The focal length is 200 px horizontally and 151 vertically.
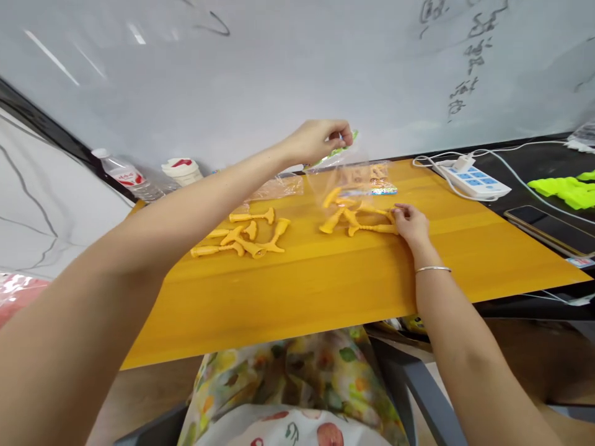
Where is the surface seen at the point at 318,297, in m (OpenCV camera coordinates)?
(0.039, 0.176, 0.353)

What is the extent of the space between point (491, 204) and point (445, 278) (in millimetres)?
377

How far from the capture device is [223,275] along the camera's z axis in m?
0.393

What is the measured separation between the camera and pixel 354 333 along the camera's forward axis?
0.553 m

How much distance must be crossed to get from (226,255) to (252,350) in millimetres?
319

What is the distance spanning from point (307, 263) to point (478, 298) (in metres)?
0.360

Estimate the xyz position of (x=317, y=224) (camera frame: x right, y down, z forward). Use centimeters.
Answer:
(5.1, 0.5, 50.4)

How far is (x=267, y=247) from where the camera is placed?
1.500 feet

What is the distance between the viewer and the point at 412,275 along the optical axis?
38.1cm

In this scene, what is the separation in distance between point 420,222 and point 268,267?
33.5cm

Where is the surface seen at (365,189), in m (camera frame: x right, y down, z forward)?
(0.195, -0.126, 0.550)

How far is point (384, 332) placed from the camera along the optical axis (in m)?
0.739

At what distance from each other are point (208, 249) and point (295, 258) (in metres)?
0.211

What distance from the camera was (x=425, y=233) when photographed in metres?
0.378

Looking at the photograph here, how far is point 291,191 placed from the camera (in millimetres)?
583

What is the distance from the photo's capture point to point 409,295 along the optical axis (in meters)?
0.353

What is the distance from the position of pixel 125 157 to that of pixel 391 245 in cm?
76.9

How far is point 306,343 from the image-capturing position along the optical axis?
0.476 metres
